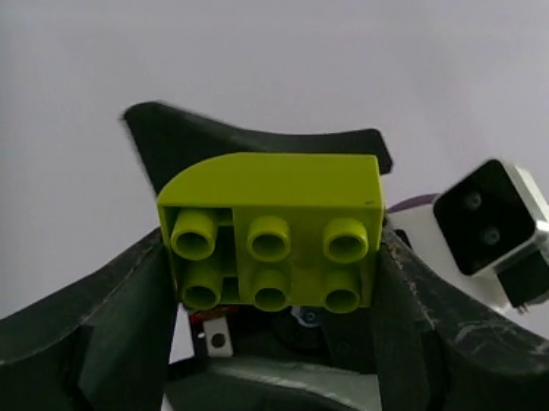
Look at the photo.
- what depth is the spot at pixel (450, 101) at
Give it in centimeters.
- Approximately 70 cm.
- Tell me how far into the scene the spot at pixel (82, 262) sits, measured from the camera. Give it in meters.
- Estimated at 0.68 m.
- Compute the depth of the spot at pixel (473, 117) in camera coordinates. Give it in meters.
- The depth is 0.71 m.
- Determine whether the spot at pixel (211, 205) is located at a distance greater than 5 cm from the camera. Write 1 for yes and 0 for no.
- 1
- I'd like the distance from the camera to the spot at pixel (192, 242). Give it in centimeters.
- Looks like 13 cm.
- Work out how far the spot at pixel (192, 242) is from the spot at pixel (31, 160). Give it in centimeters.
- I get 59 cm.
